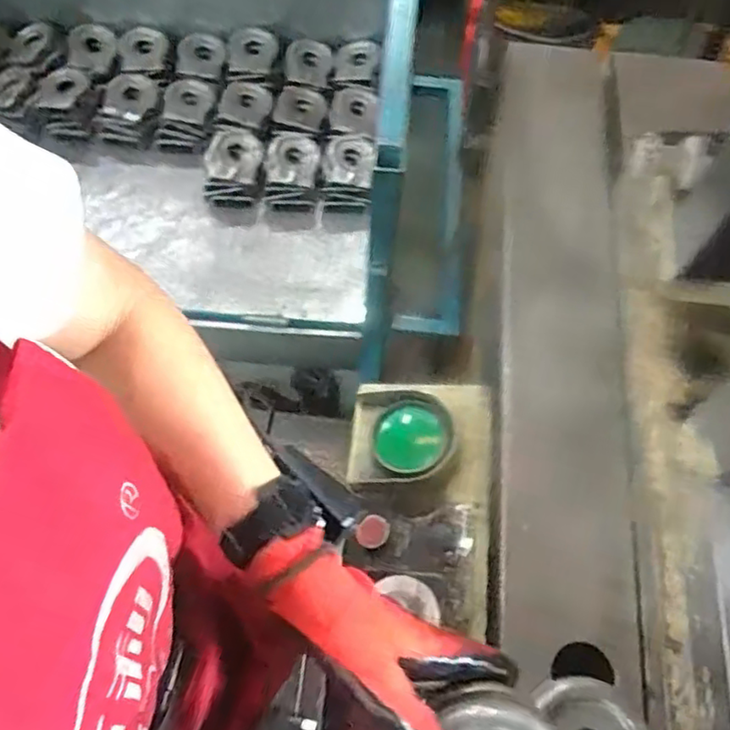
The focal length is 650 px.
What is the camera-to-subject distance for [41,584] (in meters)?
0.23

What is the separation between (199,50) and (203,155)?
21.3cm

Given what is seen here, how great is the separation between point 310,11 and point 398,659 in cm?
120.8

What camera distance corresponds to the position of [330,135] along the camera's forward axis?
1205 mm

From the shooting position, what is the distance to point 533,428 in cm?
61.4

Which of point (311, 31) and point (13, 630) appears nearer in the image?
point (13, 630)

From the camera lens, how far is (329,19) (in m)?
1.23

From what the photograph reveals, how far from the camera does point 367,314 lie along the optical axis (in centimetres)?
113.1

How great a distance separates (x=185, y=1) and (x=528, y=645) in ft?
4.18

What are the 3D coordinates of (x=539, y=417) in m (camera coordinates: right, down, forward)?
(0.166, 0.050, 0.618)

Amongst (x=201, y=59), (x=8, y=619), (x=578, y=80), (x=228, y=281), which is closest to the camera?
(x=8, y=619)

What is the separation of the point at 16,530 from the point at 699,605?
433mm

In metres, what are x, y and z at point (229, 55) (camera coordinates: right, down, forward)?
(-0.258, -0.592, 1.242)

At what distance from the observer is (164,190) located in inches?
46.86

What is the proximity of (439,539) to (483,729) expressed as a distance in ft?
0.71

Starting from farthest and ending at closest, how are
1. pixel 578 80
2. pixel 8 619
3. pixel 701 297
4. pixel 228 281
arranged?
pixel 228 281 → pixel 578 80 → pixel 701 297 → pixel 8 619

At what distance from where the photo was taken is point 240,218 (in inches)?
47.19

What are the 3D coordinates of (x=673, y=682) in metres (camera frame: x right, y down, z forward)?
(0.230, 0.236, 0.483)

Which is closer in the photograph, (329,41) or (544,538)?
(544,538)

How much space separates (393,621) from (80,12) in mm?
1314

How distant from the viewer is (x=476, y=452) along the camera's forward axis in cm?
60.5

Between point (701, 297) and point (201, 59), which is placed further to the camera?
point (201, 59)

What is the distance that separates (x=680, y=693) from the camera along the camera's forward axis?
0.48m
